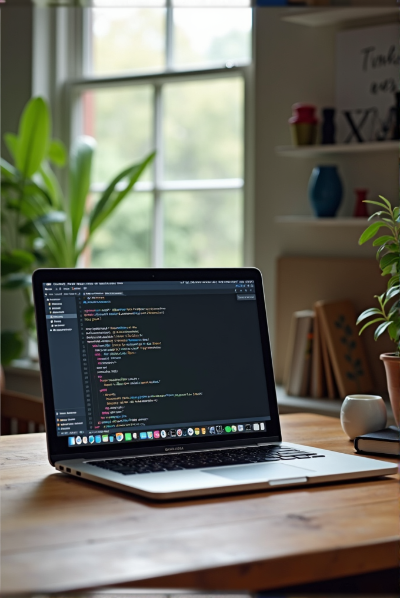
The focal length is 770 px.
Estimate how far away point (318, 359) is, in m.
2.736
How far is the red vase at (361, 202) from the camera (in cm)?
277.0
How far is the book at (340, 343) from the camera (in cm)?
270.3
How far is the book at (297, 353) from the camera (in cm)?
277.5
